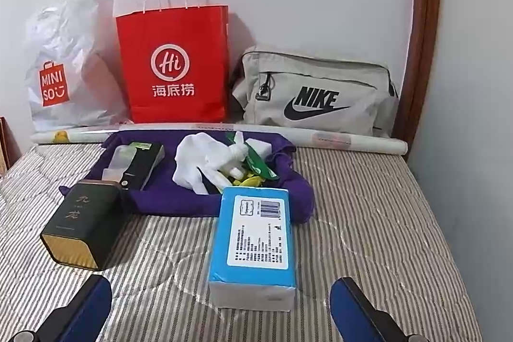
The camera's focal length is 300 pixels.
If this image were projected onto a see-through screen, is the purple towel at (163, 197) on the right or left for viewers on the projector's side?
Left
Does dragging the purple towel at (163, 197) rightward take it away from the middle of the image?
No
